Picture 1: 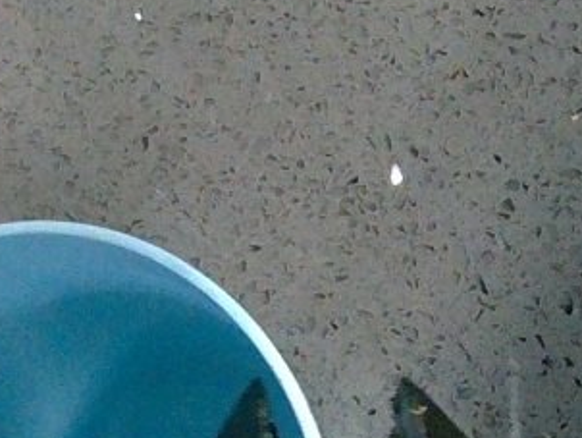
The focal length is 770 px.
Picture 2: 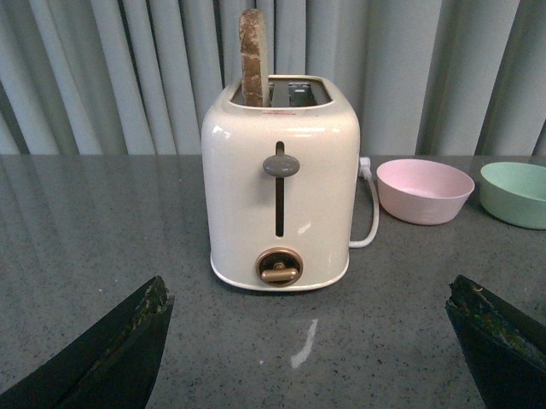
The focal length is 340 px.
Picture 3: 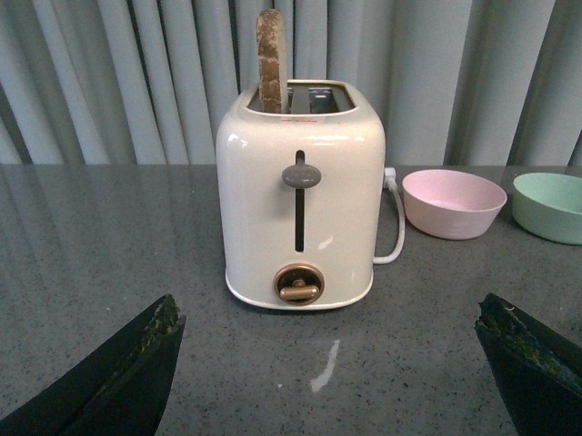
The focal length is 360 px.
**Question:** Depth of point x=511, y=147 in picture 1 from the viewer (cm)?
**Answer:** Approximately 17.7 cm.

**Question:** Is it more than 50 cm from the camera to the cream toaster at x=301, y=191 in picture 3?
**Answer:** No

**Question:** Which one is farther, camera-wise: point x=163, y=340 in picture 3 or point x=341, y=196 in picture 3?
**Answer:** Point x=341, y=196 in picture 3, it's more distant.

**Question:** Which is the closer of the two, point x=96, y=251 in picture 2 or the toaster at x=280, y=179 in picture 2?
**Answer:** That's the toaster at x=280, y=179 in picture 2.

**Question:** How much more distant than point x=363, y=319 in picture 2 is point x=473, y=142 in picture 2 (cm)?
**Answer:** Point x=473, y=142 in picture 2 is farther by 33.0 cm.

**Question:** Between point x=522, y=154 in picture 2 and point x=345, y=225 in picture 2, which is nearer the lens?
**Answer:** Pretty sure it's point x=345, y=225 in picture 2.

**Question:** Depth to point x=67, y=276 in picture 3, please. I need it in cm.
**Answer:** About 35.6 cm from the camera.

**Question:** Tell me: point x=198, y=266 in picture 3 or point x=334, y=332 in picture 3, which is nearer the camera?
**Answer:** The nearer one is point x=334, y=332 in picture 3.

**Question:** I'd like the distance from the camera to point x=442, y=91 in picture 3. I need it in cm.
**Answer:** Depth: 55.0 cm.

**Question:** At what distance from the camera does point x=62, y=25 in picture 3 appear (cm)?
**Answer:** Looks like 51.6 cm.

